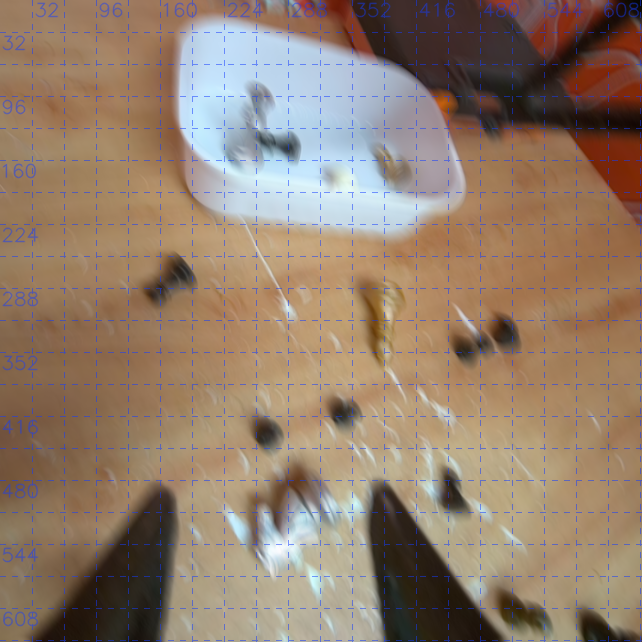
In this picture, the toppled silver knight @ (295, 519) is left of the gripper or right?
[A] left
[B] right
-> [B]
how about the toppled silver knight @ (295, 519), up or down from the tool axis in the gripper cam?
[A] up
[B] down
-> [B]
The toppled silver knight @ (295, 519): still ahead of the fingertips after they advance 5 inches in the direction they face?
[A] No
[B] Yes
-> [A]
